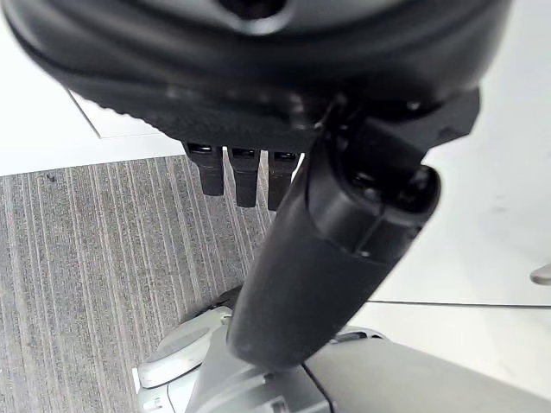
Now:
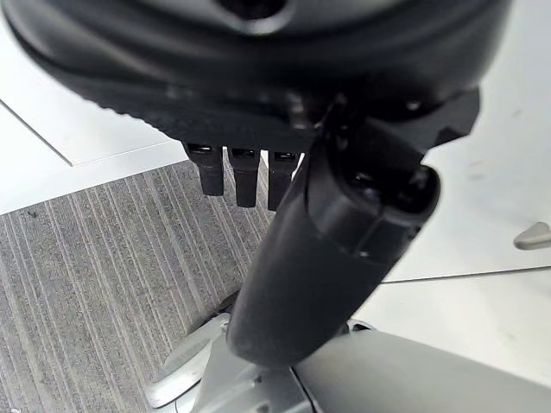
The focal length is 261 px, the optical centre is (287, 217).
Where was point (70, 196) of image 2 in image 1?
[91, 167]
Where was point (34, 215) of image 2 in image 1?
[53, 179]
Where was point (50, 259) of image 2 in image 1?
[60, 225]
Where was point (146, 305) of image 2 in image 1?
[145, 286]
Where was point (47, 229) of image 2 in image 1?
[63, 195]
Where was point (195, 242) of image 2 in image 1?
[204, 232]
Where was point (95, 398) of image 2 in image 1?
[78, 371]
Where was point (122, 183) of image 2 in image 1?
[143, 163]
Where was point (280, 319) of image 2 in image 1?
on the gripper
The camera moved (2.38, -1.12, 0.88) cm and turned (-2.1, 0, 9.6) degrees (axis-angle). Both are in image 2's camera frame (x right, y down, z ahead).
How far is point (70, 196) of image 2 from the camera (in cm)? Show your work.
Match in image 1: (91, 167)
Lens distortion: small
Corrected for the turn = (91, 167) rotated by (2.1, 0, -9.6) degrees = (84, 191)
Parallax in x = 84 - 70 = 14 px
Pixels from centre = 84 - 287 = -203 px
Depth = (focal length · move right - pixels from centre · move ahead) / parallax = (261 · 2.38 - (-203) · 0.88) / 14 = (621.18 - (-178.64)) / 14 = 799.82 / 14 = 57.1 cm
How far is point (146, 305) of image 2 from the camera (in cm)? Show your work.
Match in image 1: (145, 286)
Lens distortion: small
Corrected for the turn = (145, 286) rotated by (2.1, 0, -9.6) degrees = (159, 298)
Parallax in x = 159 - 146 = 13 px
Pixels from centre = 159 - 287 = -128 px
Depth = (focal length · move right - pixels from centre · move ahead) / parallax = (261 · 2.38 - (-128) · 0.88) / 13 = (621.18 - (-112.64)) / 13 = 733.82 / 13 = 56.4 cm
